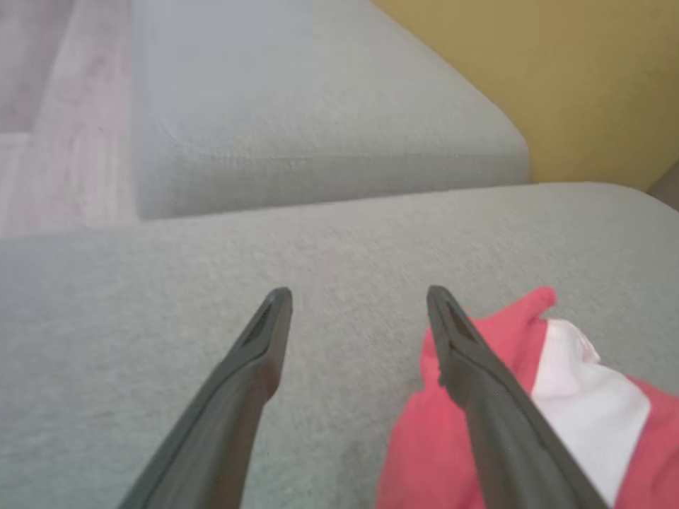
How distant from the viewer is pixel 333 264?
0.745 feet

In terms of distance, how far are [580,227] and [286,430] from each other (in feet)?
1.12

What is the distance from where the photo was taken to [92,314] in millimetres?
173

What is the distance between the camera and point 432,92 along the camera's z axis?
54.4cm

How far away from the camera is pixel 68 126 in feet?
2.90

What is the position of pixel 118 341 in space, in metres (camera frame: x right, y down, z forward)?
(-0.104, 0.041, 0.165)

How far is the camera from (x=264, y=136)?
38.6cm

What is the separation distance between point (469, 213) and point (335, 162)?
6.78 inches

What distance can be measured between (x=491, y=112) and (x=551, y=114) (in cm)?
9.6

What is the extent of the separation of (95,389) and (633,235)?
47.5 centimetres

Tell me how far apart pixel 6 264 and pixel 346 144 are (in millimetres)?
327

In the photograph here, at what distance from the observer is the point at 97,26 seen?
4.264 feet

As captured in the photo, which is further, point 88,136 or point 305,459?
point 88,136

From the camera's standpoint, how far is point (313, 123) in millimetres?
414

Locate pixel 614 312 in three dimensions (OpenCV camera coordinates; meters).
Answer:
(0.208, 0.044, 0.246)

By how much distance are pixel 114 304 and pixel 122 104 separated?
1.05 meters

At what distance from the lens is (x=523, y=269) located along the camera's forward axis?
0.26 meters

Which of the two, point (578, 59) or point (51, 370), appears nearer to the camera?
point (51, 370)

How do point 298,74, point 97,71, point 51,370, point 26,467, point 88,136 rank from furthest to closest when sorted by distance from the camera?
point 97,71
point 88,136
point 298,74
point 51,370
point 26,467

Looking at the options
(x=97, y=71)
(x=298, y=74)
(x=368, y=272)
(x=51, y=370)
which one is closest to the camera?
(x=51, y=370)

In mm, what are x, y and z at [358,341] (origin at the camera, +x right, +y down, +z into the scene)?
(10, 47, 186)

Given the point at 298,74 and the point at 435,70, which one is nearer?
the point at 298,74

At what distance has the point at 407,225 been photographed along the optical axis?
0.910 feet
